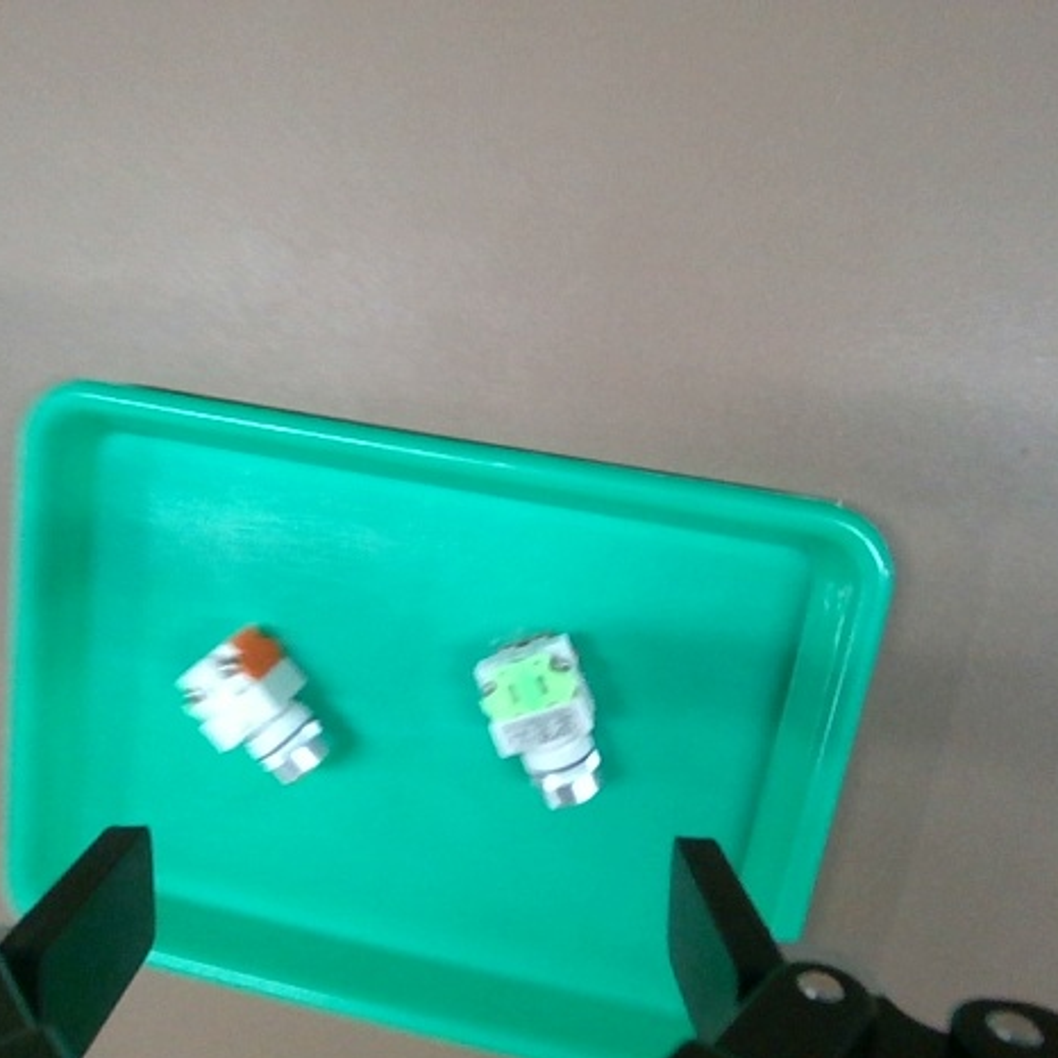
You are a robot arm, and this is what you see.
If a slot were cut just big enough for the green tray seen at column 418, row 543 to pass through lying flat, could the green cap seen at column 534, row 700 also pass through it?
A. yes
B. no
=> A
Would a sticker reading 'bigger of the pair' be misplaced if it went on the green cap seen at column 534, row 700 rather than the green tray seen at column 418, row 543?
A. yes
B. no
=> A
